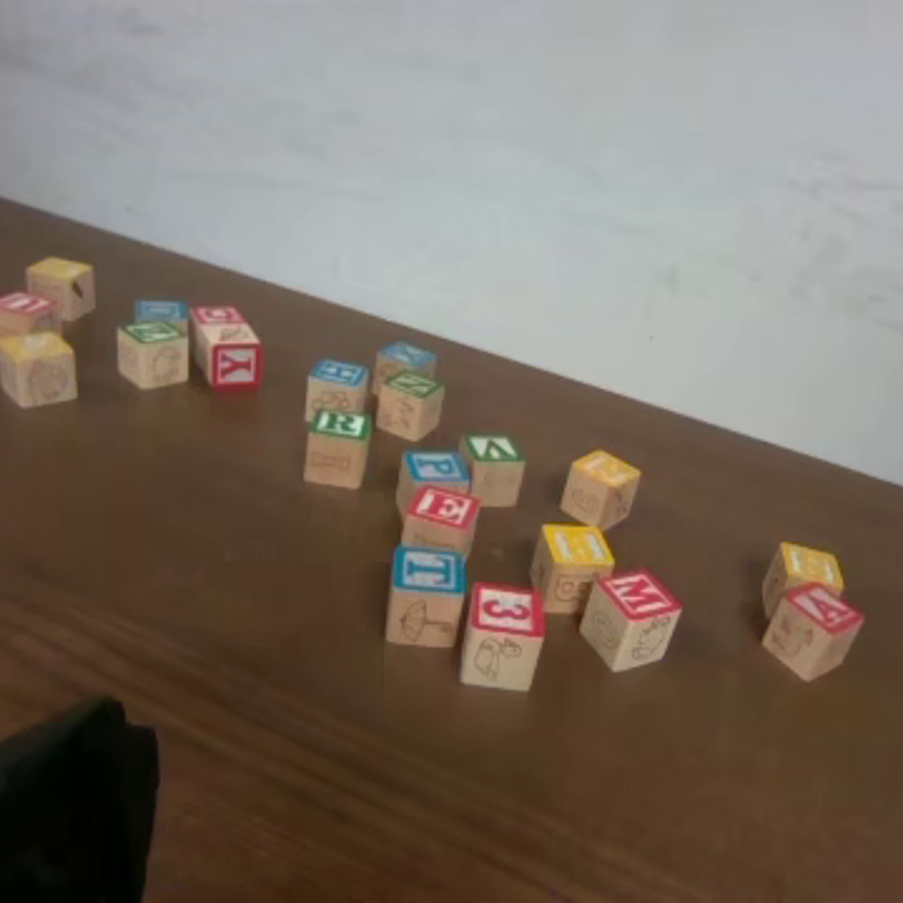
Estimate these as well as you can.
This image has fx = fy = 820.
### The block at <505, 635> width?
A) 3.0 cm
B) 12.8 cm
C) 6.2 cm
A

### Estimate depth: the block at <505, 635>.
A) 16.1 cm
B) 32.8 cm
B

